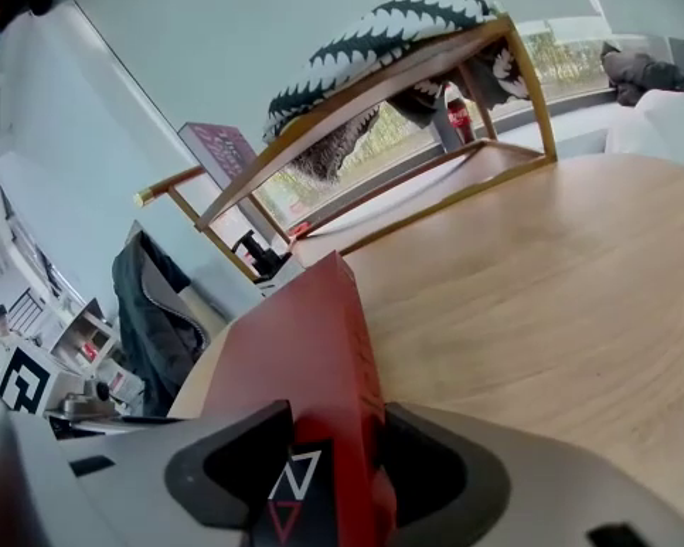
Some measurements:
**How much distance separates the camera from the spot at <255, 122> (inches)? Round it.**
about 28 inches

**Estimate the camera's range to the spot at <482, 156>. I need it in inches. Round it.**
about 17 inches

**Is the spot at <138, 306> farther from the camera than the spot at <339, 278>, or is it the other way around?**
the spot at <138, 306>

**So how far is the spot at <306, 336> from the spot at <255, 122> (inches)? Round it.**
about 35 inches

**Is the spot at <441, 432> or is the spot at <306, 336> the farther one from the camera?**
the spot at <306, 336>

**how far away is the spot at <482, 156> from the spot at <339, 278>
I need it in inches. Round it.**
about 21 inches

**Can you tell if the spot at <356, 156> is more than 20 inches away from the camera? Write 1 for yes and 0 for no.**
1

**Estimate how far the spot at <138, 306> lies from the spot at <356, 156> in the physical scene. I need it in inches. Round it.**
about 38 inches

